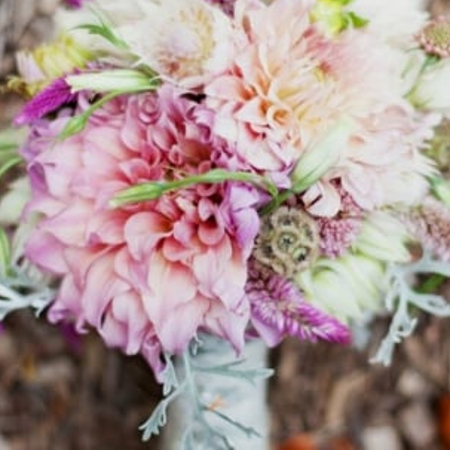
Is the pale pink dahlia at 141,241 small enough across to fit a 9 centimeters opening?
no

Depth of the pale pink dahlia at 141,241 from the viewer? Use a full sentence.
The pale pink dahlia at 141,241 sits 74.6 centimeters from the camera.

